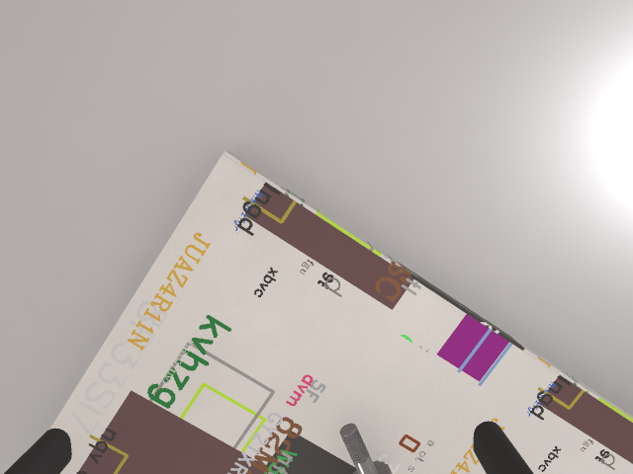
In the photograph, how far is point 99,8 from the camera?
0.14 m

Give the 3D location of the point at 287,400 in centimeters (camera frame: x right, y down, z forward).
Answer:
(-1.0, 5.4, 15.5)

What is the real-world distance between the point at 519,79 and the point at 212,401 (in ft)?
0.48

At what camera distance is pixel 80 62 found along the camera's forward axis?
145mm

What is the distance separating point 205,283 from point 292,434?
5.9 cm

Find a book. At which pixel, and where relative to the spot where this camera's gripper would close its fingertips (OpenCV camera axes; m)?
[315, 358], offset (0.010, -0.008, 0.044)

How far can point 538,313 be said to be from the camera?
167 mm

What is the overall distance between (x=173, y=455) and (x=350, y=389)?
0.06 m

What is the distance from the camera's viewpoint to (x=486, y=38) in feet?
0.49

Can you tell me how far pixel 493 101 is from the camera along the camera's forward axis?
15.3cm

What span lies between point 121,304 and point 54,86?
73mm

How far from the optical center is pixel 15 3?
0.14 metres

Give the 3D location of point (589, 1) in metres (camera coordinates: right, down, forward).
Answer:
(0.087, -0.075, 0.149)

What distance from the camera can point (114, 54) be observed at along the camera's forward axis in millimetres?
145

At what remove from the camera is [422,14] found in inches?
5.80

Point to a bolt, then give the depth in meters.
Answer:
(361, 452), 0.149 meters
